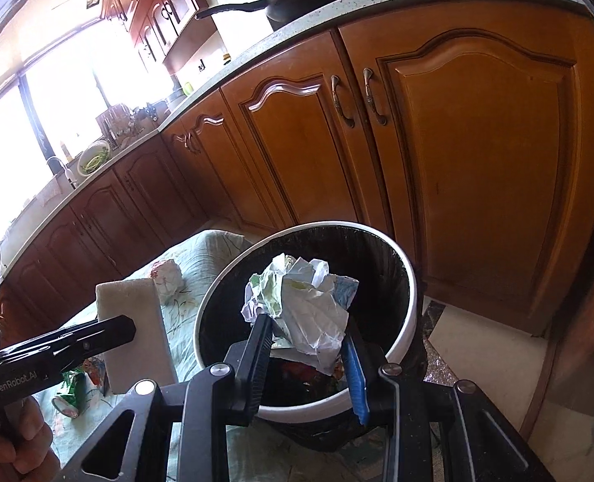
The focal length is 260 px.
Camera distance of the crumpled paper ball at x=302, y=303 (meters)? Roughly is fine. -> ~0.12 m
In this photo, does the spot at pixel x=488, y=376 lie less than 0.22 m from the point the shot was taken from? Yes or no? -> No
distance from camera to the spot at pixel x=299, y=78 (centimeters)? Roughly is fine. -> ~46 cm
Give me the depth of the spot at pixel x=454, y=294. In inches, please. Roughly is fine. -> ~22 in
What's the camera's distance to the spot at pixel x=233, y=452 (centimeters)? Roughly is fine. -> ~14 cm
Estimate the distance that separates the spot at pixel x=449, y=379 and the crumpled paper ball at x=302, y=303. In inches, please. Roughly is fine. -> ~14 in
